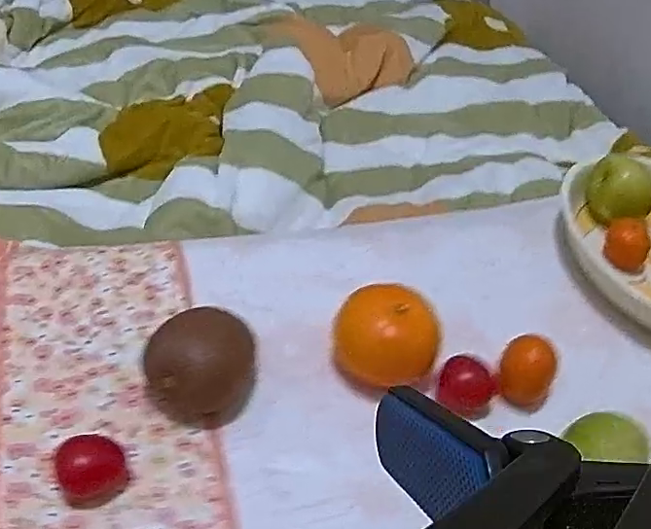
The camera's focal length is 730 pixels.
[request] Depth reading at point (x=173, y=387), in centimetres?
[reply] 34.0cm.
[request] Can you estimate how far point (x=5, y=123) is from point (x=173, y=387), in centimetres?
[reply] That's roughly 62.3cm.
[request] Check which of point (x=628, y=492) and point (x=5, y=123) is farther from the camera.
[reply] Point (x=5, y=123) is the farther one.
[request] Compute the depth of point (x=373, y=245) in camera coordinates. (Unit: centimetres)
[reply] It's roughly 48.2cm from the lens.
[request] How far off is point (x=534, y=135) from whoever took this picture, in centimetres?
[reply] Estimated at 100.1cm.
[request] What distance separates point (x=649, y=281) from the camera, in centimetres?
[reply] 49.4cm from the camera.
